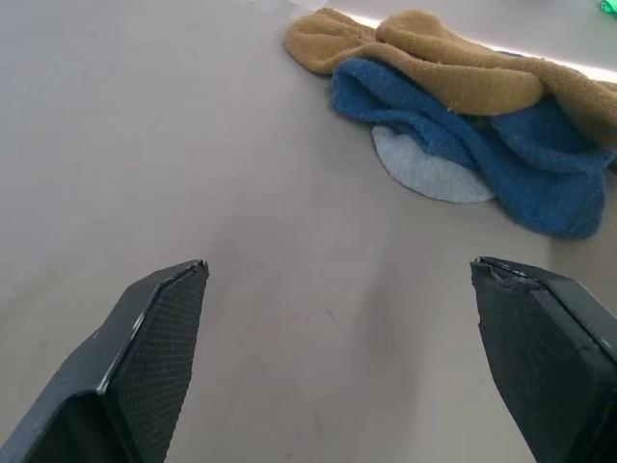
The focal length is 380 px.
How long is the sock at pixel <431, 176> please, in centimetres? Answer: approximately 6.7cm
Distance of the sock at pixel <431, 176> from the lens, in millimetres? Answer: approximately 212mm
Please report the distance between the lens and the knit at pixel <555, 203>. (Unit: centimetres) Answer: approximately 19.8cm
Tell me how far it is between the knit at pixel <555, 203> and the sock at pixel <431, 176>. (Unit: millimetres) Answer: approximately 65mm
